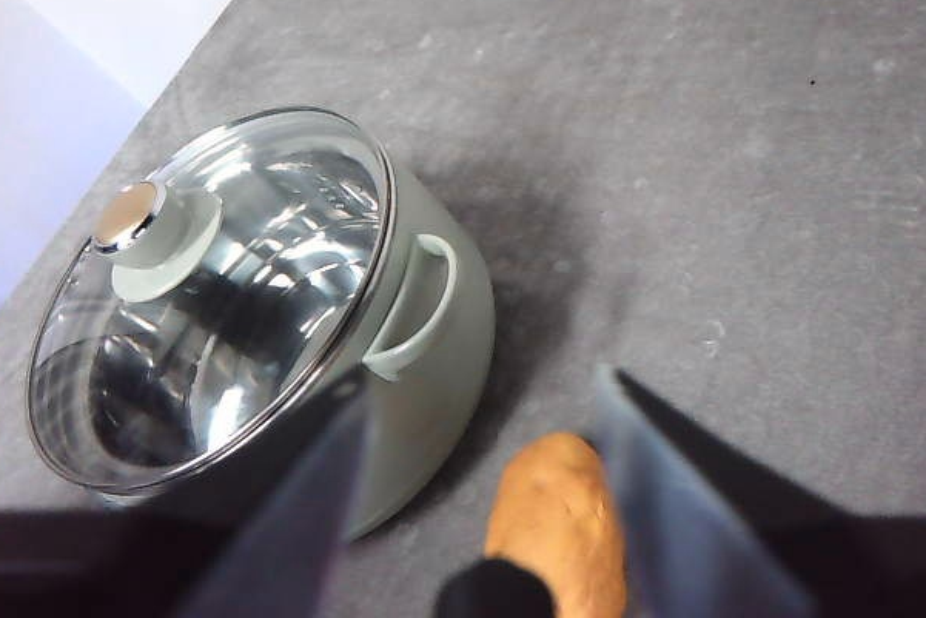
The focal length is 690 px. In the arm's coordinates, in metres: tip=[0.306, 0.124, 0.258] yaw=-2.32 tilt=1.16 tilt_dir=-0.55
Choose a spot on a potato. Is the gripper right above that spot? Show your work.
Potato: pixel (564, 517)
Spot straight below the gripper: below the picture
Offset right in the picture ≈ -0.044 m
Offset up in the picture ≈ 0.048 m
Picture right, in the arm's axes = (cos(yaw), sin(yaw)) = (cos(-2.32), sin(-2.32)) = (-0.681, -0.732)
Picture up, in the arm's axes = (-sin(yaw), cos(yaw)) = (0.732, -0.681)
Move = offset right × picture right + offset up × picture up = -0.044 × (-0.681, -0.732) + 0.048 × (0.732, -0.681) = (0.065, 0.000) m
New position = tip + move = (0.306, 0.124) + (0.065, 0.000) = (0.371, 0.124) m
Length of the move = √(0.065² + 0.000²) = 0.065 m
Lined up (within 0.02 m)? 0.065 ≥ 0.02, so no
